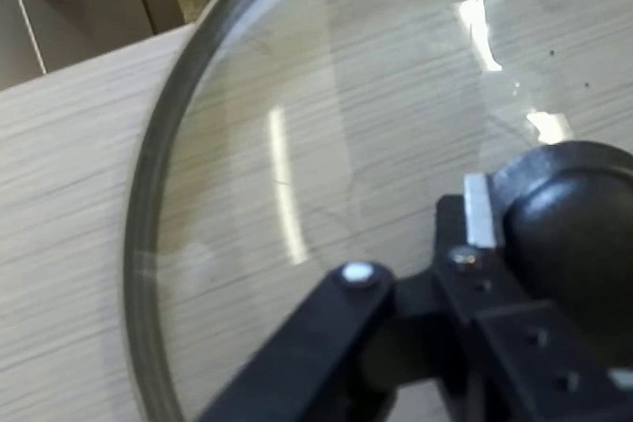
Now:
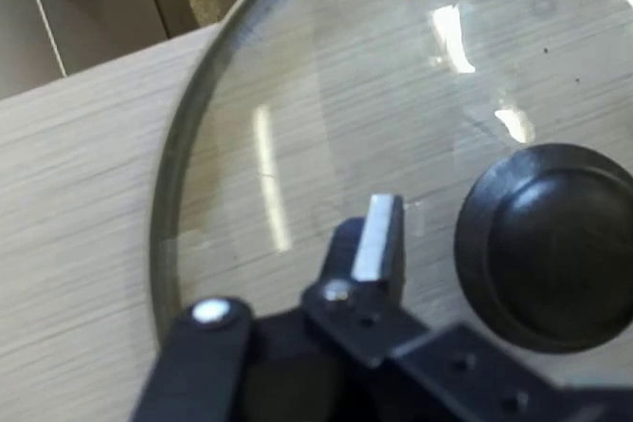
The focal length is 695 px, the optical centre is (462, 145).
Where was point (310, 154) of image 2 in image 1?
[308, 160]
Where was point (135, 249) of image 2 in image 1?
[107, 272]
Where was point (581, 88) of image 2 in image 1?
[614, 84]
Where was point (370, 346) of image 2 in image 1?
on the gripper
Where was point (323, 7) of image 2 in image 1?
out of view
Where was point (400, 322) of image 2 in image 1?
on the gripper
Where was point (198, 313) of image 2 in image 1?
on the gripper
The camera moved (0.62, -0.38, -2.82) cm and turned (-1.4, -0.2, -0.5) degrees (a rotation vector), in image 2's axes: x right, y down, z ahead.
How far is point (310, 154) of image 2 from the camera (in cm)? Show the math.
Match in image 1: (308, 160)
Lens distortion: small
Without the rotation = (308, 160) rotated by (1.4, 0.2, 0.5) degrees = (311, 142)
Disparity in y = 142 - 154 = -12 px
Pixels from centre = 142 - 145 = -3 px
Depth = (focal length * move down - pixels from centre * move ahead) / disparity = (695 * (-0.38) - (-3) * (-2.82)) / (-12) = (-264.1 - 8.46) / (-12) = -272.56 / (-12) = 22.7 cm
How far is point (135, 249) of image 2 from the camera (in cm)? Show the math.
Match in image 1: (107, 272)
Lens distortion: small
Without the rotation = (107, 272) rotated by (1.4, 0.2, 0.5) degrees = (110, 251)
Disparity in x = 110 - 135 = -25 px
Pixels from centre = 110 - 462 = -352 px
Depth = (focal length * move right - pixels from centre * move ahead) / disparity = (695 * 0.62 - (-352) * (-2.82)) / (-25) = (430.9 - 992.64) / (-25) = -561.74 / (-25) = 22.5 cm
